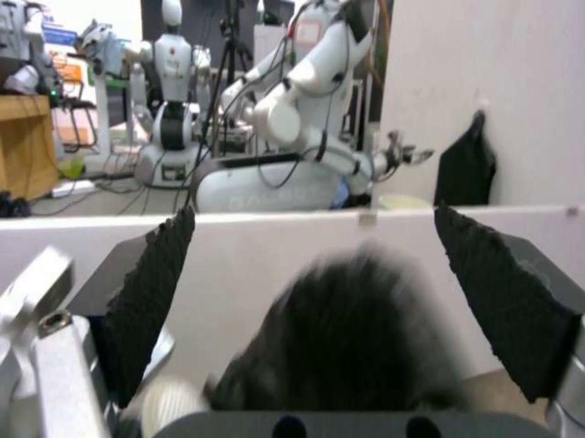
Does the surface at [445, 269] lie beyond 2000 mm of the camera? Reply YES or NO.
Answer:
NO.
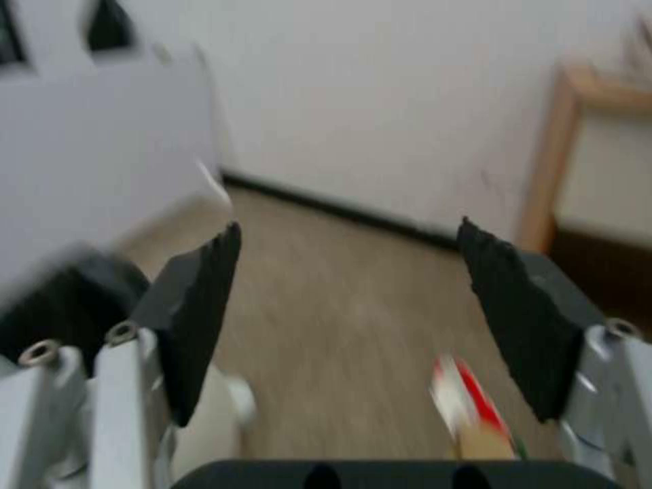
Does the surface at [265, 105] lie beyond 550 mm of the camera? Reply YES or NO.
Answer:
YES.
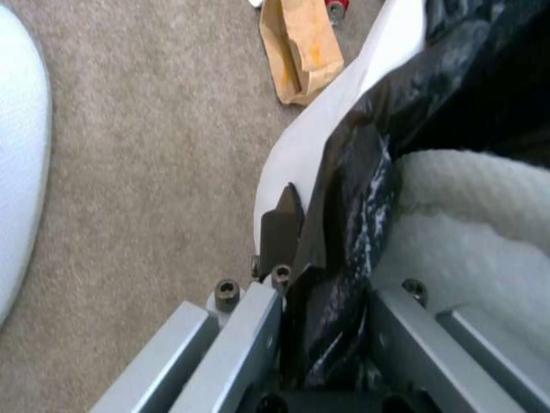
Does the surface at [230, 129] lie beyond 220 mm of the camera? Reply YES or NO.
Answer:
YES.
